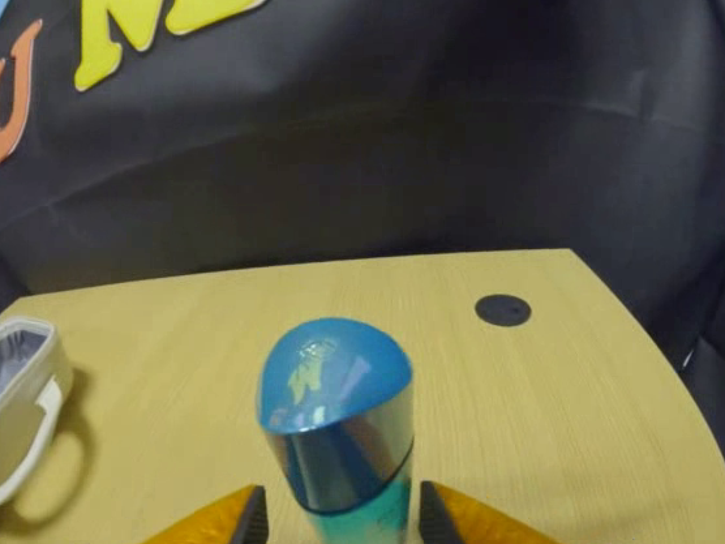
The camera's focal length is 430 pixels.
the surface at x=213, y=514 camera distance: 4.3 inches
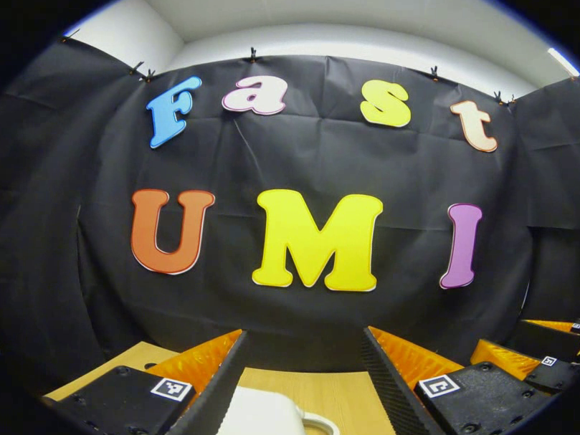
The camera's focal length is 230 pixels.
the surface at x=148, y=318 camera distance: 23.1 inches
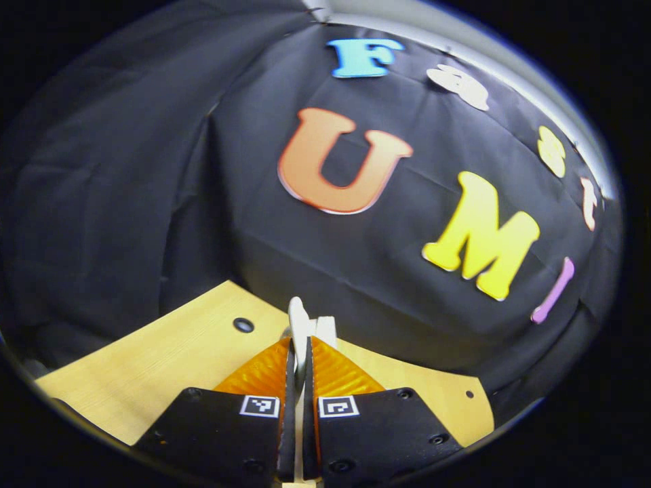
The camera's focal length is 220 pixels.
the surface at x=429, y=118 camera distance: 17.4 inches
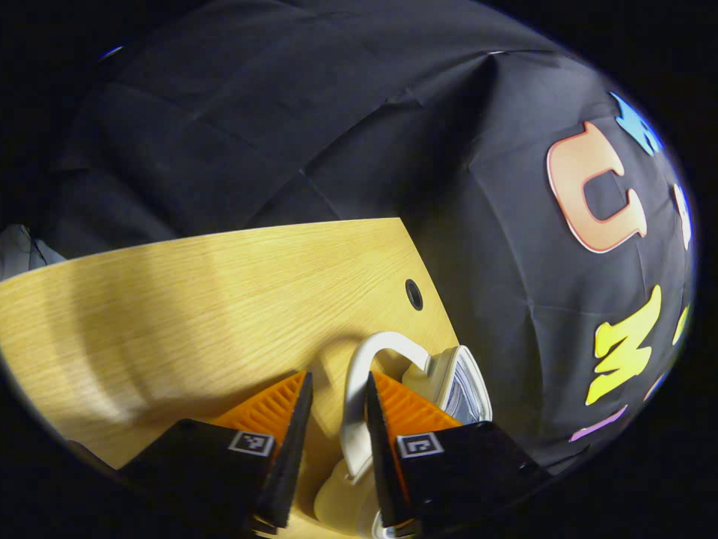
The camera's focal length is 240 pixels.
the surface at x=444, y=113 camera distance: 14.0 inches
